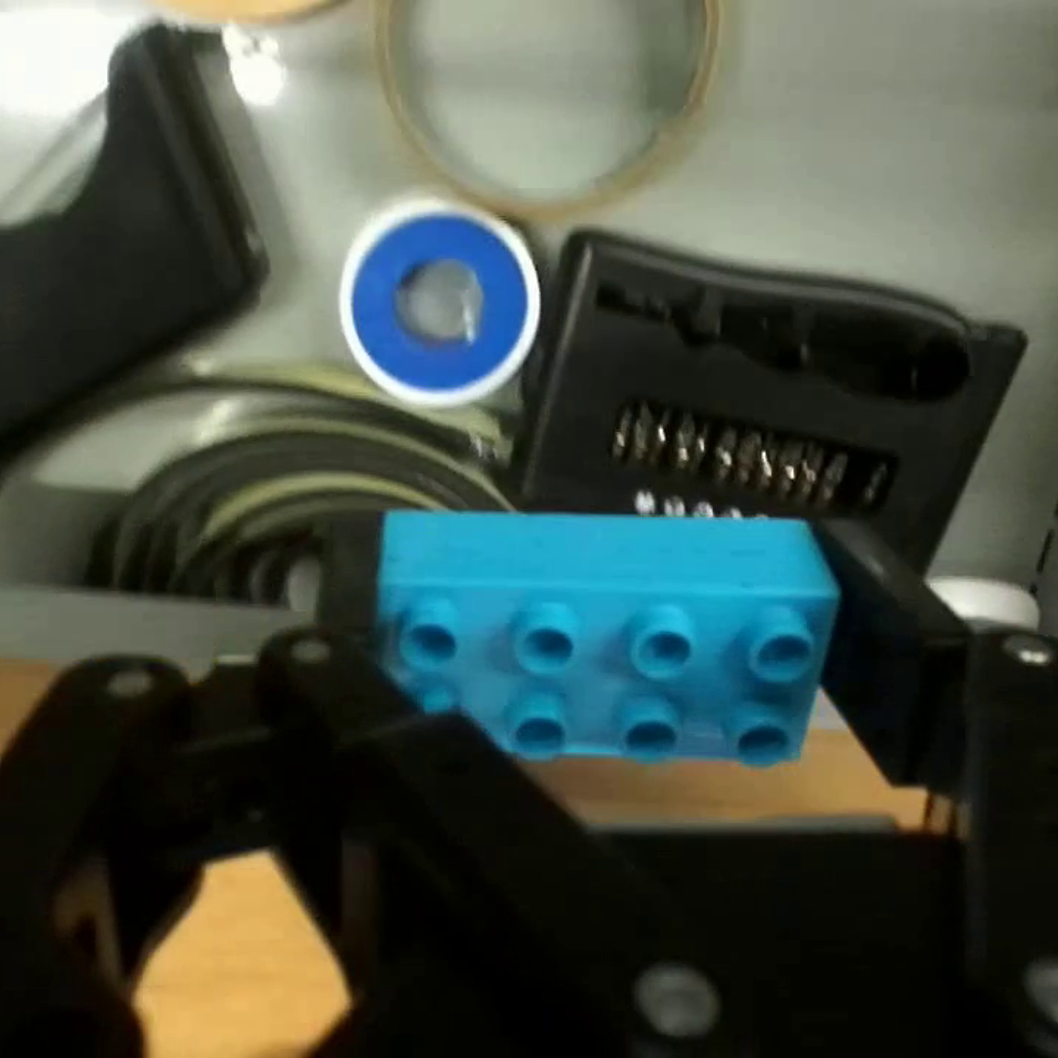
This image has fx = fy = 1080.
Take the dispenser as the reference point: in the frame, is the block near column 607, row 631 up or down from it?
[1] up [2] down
[2] down
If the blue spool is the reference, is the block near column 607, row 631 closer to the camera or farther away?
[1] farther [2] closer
[2] closer
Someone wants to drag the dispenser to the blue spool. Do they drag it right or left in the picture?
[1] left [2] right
[2] right
